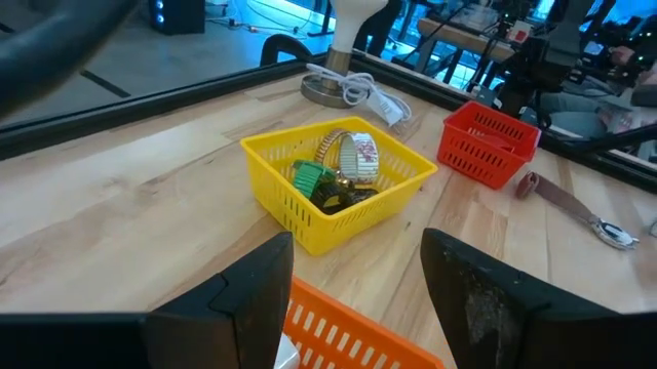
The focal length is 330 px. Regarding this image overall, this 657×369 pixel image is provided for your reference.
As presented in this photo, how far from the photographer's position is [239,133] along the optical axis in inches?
15.54

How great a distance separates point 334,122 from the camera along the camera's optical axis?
34.4 centimetres

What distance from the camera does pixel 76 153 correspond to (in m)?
0.300

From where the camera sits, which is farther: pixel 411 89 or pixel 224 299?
pixel 411 89

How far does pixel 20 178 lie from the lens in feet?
0.855

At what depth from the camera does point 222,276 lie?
0.235ft

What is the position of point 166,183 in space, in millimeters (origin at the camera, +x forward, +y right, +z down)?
(296, -147, -4)

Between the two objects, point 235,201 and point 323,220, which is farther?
point 235,201

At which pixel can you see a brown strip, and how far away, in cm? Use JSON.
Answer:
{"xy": [559, 197], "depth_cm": 43.2}

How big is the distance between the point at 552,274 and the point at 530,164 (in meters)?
0.259

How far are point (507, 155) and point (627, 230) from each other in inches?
7.91

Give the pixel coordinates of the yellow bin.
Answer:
[339, 185]

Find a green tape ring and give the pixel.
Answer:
[307, 176]

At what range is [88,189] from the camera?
270mm

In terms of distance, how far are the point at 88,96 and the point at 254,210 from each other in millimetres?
2285

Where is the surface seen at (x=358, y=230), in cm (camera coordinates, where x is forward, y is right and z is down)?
(29.4, 2.5, 3.7)

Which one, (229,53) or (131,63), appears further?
(229,53)

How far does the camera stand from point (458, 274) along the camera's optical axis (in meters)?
0.082

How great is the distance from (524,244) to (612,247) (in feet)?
0.424

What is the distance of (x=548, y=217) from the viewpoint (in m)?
0.406
